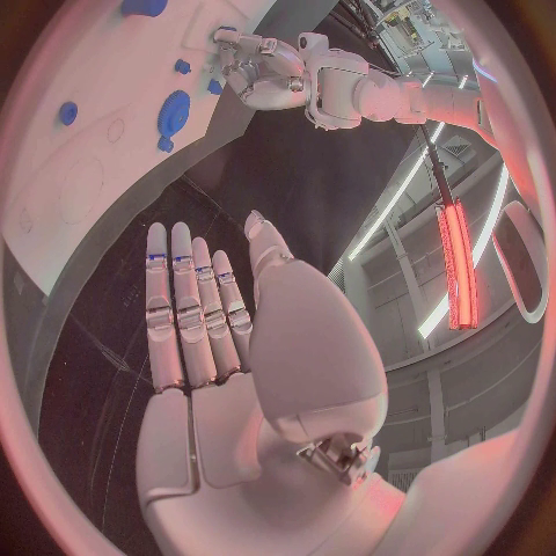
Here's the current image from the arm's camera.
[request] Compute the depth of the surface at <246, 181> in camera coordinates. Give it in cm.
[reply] 93.1cm
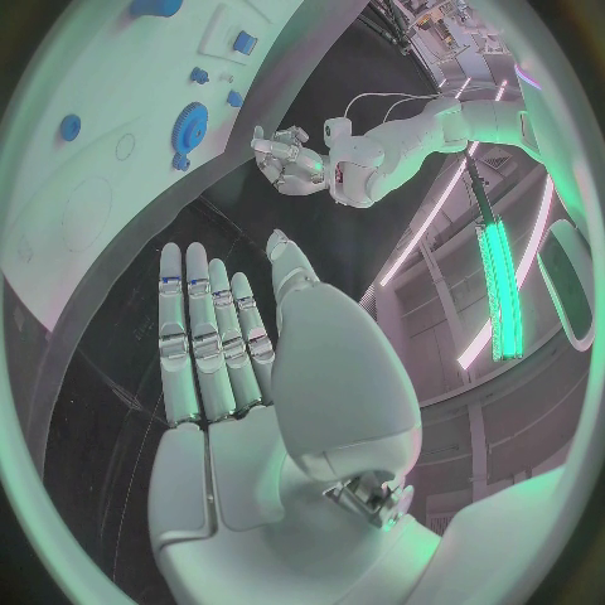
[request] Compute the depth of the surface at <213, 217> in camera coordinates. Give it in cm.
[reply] 82.6cm
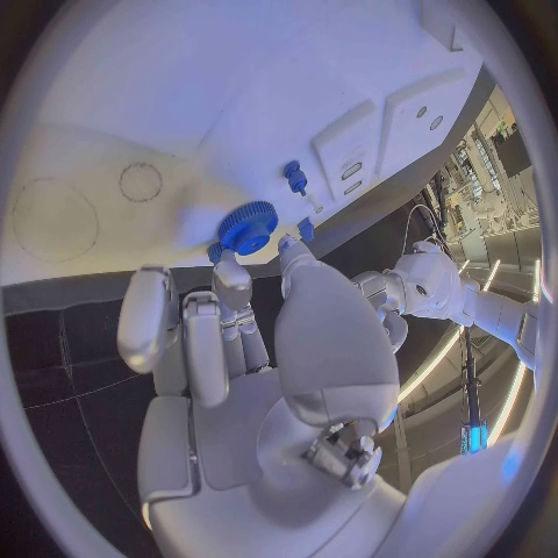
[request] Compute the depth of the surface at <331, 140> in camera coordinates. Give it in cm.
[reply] 8.9cm
